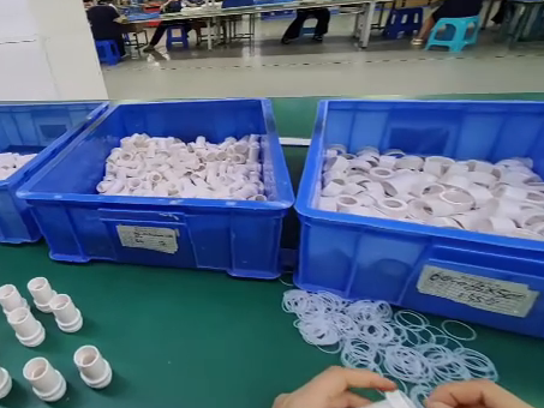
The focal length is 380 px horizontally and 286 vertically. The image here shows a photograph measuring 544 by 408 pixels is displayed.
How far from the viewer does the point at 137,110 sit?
31.54 inches

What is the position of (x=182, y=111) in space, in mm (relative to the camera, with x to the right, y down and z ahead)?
(-184, -267, 803)

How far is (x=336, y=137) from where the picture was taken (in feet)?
2.820

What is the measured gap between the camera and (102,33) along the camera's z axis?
171.68 inches

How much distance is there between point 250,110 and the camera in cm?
83.8

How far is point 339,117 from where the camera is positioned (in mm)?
816

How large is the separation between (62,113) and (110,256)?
56.5 centimetres

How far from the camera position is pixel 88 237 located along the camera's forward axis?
518mm

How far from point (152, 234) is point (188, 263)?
0.082 m

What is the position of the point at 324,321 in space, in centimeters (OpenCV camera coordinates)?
(4.7, 16.8, 51.8)

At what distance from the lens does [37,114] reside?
84.3cm

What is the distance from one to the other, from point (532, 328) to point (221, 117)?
0.603 meters

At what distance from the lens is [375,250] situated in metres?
0.504

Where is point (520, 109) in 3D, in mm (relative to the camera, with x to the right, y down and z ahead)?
(411, -229, 801)

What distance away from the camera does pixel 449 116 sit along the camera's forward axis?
813mm
